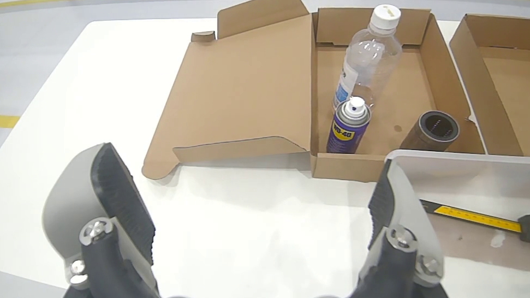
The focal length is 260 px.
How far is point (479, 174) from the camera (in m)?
0.304
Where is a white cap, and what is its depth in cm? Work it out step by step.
Position in the image: (386, 16)
Edge pixels: (372, 13), (398, 20)
Span in pixels = √((398 - 372)² + (20 - 13)²) = 27 px
True span ≈ 2.9 cm
Depth = focal length · true span / span in pixels = 260 · 2.9 / 27 = 27.9 cm
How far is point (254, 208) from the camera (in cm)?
37.4
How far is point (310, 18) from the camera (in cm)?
48.1
